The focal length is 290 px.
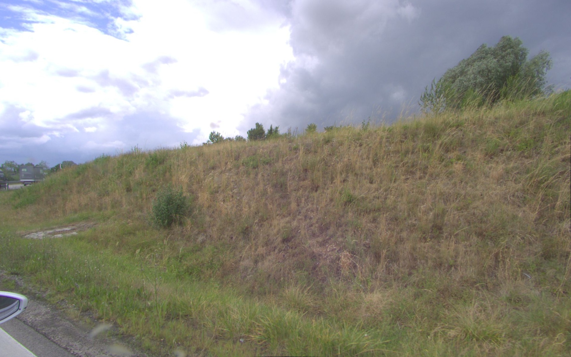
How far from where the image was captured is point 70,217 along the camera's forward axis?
11.0m

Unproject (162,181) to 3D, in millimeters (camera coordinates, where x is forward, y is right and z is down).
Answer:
(11970, -5063, -84)

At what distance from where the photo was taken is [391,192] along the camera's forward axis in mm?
6661

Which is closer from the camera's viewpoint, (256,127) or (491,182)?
(491,182)

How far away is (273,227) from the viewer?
702 cm

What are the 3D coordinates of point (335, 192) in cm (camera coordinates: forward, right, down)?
(732, 125, 21)

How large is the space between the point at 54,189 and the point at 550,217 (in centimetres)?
2277

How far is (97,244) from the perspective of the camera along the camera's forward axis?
7.83 meters

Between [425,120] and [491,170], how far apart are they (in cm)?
317

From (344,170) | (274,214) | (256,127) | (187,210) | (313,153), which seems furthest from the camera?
(256,127)

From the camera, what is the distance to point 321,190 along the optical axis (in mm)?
7638

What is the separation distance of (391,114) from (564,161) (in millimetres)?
4248

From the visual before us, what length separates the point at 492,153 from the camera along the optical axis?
670 cm

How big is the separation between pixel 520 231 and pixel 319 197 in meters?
4.01

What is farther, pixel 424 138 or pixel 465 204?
pixel 424 138

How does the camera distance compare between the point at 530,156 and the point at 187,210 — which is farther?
the point at 187,210

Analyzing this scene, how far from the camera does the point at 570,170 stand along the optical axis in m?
5.70

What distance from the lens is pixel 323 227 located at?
657cm

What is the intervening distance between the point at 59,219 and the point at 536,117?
1606 cm

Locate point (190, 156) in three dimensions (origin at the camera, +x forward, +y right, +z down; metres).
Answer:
(12.66, -4.13, -1.13)

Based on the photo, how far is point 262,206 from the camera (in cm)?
787

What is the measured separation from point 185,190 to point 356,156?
19.6ft

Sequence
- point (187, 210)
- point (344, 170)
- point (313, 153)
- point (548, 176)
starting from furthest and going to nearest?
1. point (313, 153)
2. point (187, 210)
3. point (344, 170)
4. point (548, 176)
